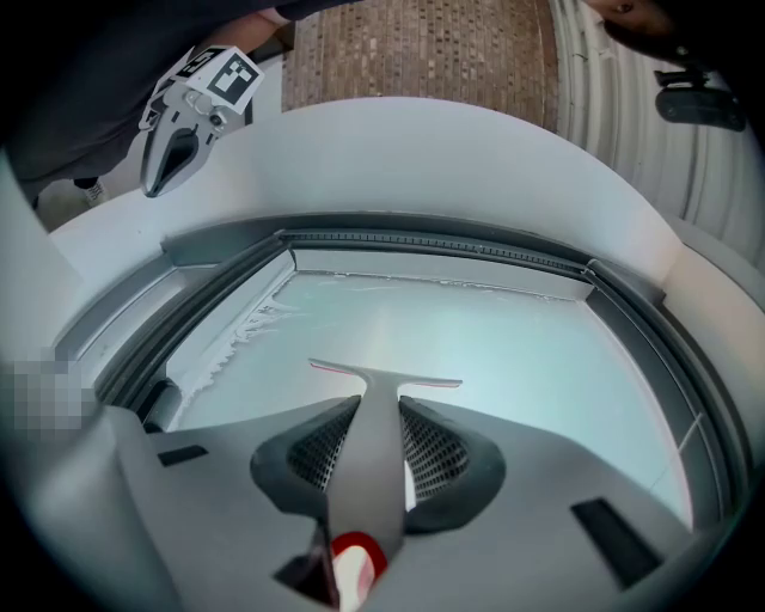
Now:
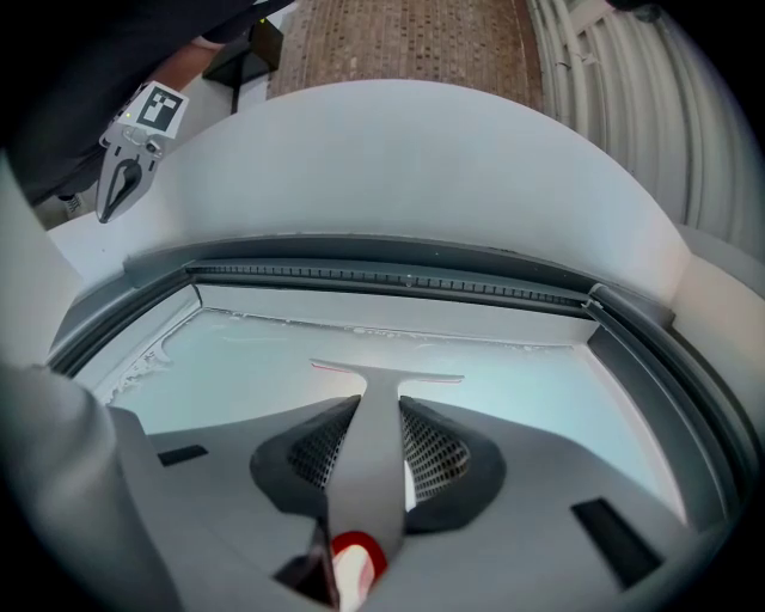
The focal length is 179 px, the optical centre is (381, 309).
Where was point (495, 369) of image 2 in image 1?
[529, 305]
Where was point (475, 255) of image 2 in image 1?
[515, 234]
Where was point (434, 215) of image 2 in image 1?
[488, 205]
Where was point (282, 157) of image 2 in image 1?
[378, 149]
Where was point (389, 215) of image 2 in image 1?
[458, 203]
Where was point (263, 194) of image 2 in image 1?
[358, 177]
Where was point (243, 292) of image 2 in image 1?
[351, 254]
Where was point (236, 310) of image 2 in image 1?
[337, 269]
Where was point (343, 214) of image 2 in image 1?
[426, 199]
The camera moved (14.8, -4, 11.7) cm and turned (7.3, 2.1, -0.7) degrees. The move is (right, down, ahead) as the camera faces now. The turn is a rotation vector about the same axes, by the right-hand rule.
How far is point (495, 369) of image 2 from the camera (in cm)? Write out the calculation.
Match in image 1: (529, 305)
Lens distortion: too large to triangulate
Depth by eye ≈ 19.7 cm
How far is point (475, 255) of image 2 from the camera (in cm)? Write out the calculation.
Match in image 1: (515, 234)
Lens distortion: too large to triangulate
Depth by eye ≈ 23.5 cm
